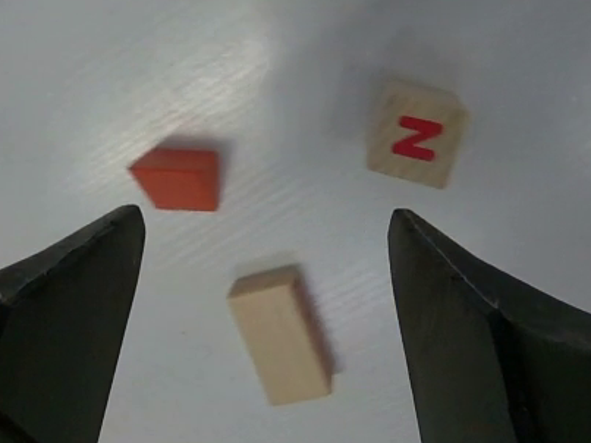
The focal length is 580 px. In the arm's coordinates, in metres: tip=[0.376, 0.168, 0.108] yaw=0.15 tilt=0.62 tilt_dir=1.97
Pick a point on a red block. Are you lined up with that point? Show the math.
Red block: at (179, 178)
Spot straight below the gripper: (313, 136)
Offset right in the picture ≈ -0.048 m
Offset up in the picture ≈ -0.013 m
Picture right, in the arm's axes = (cos(yaw), sin(yaw)) = (cos(0.15), sin(0.15)) = (0.989, 0.149)
Picture up, in the arm's axes = (-sin(yaw), cos(yaw)) = (-0.149, 0.989)
Move = offset right × picture right + offset up × picture up = -0.048 × (0.989, 0.149) + (-0.013) × (-0.149, 0.989) = (-0.046, -0.020) m
Goal = tip + move = (0.376, 0.168) + (-0.046, -0.020) = (0.330, 0.148) m
Length of the move = √((-0.046)² + (-0.020)²) = 0.050 m
Lined up (within 0.02 m)? 0.050 ≥ 0.02, so no
